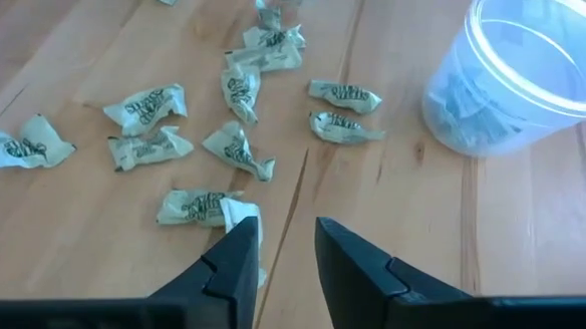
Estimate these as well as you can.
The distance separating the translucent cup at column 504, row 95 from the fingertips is 16.8 centimeters.
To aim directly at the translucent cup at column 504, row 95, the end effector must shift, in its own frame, up.
